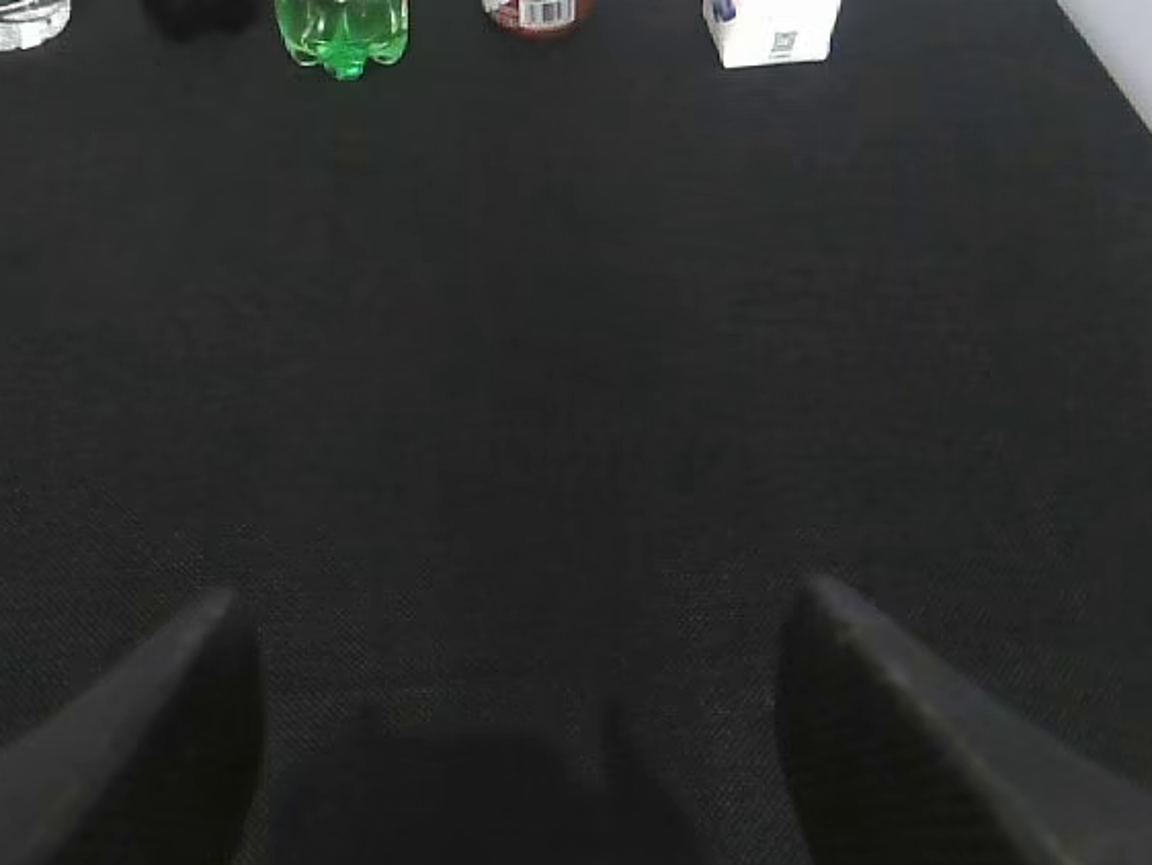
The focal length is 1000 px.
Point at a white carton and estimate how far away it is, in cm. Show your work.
Pixel: (775, 29)
Edge pixels: (710, 34), (833, 34)
Size in the image = 833 - 710 = 123 px
True size ≈ 5.4 cm
Depth = focal length × true size / size in the image = 1000 × 5.4 / 123 = 43.9 cm
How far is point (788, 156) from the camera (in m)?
0.415
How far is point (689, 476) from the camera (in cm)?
32.0
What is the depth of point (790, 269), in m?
0.375
